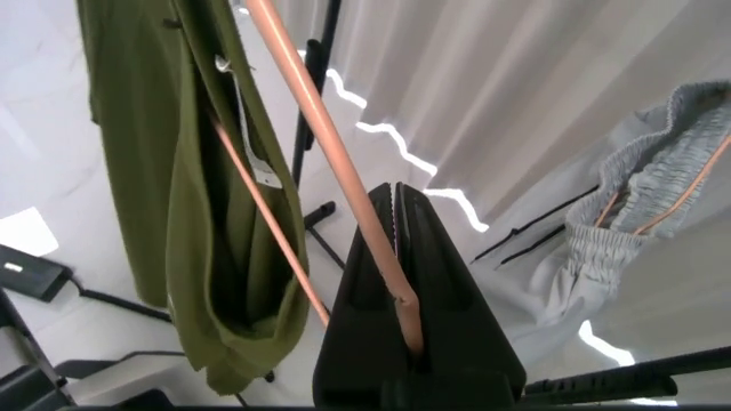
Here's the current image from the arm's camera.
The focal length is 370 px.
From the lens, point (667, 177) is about 34 cm away.
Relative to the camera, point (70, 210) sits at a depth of 113 cm.
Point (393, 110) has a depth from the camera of 154 cm.
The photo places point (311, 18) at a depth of 155 cm.
